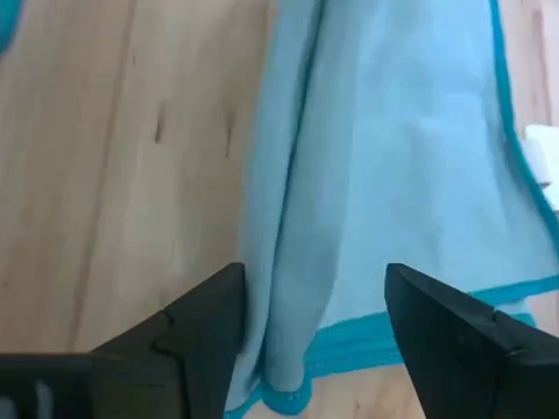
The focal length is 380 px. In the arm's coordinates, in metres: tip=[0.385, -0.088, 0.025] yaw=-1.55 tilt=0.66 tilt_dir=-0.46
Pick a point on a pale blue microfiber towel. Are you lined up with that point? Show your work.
Pale blue microfiber towel: pixel (390, 180)
Spot straight below the gripper: (302, 277)
Gap right in the picture ≈ 0.054 m
Gap up in the picture ≈ 0.044 m
Picture right, in the arm's axes = (cos(yaw), sin(yaw)) = (cos(-1.55), sin(-1.55)) = (0.021, -1.000)
Picture up, in the arm's axes = (-sin(yaw), cos(yaw)) = (1.000, 0.021)
Move = gap right × picture right + gap up × picture up = 0.054 × (0.021, -1.000) + 0.044 × (1.000, 0.021) = (0.045, -0.053) m
Goal = tip + move = (0.385, -0.088) + (0.045, -0.053) = (0.430, -0.141) m
Distance to move = √(0.045² + (-0.053)²) = 0.070 m
Lined up (within 0.02 m)? 0.070 ≥ 0.02, so no
